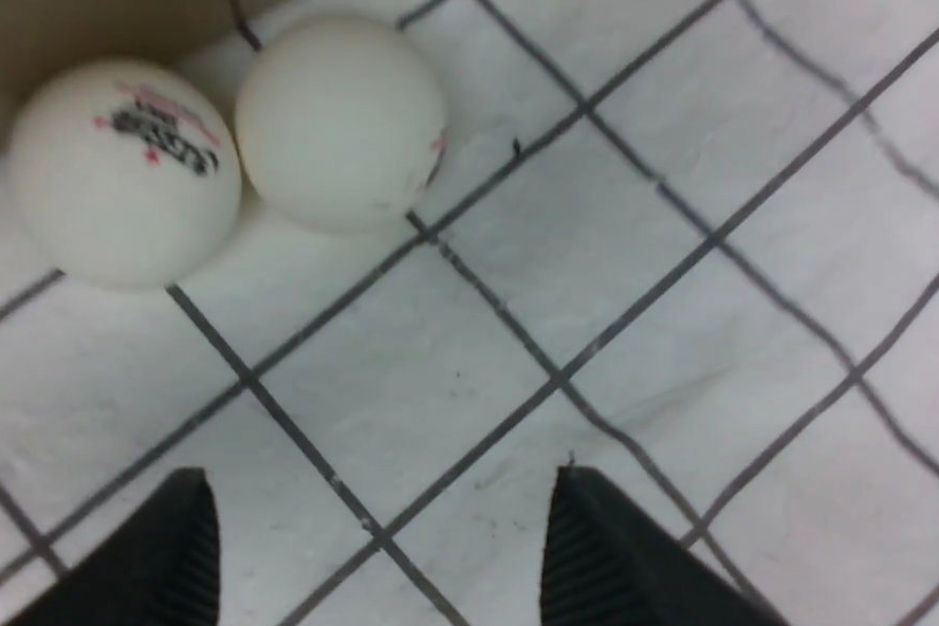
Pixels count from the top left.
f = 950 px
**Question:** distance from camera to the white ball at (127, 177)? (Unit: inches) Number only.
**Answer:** 6.0

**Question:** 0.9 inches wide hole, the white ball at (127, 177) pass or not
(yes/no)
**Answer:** No

